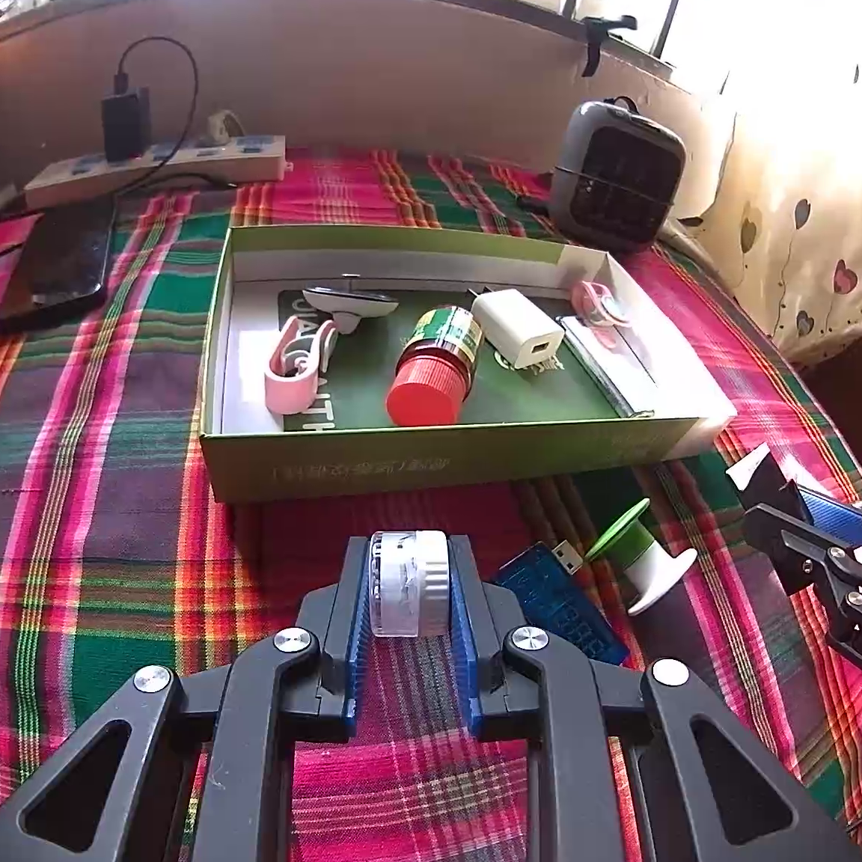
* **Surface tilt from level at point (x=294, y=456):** 87 deg
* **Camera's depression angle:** 48 deg
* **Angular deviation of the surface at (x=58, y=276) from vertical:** 89 deg
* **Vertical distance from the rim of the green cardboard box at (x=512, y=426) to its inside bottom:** 36 mm
